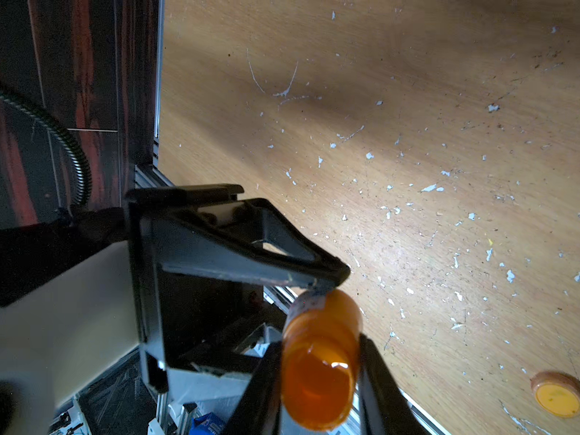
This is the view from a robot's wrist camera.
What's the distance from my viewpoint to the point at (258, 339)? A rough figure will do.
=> The depth is 0.14m.
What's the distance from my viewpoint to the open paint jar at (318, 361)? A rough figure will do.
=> The depth is 0.08m.
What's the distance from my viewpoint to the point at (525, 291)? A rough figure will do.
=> The depth is 0.20m.
